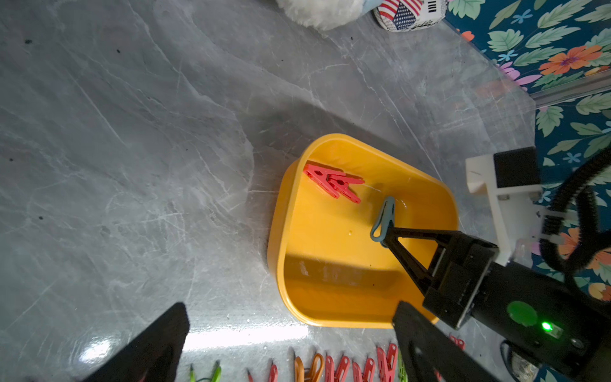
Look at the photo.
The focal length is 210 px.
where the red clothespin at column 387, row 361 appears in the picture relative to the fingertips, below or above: Below.
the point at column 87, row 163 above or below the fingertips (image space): Above.
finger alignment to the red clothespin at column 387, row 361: Right 0.130 metres / down 0.249 metres.
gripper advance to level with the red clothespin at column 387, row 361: 0.106 metres.
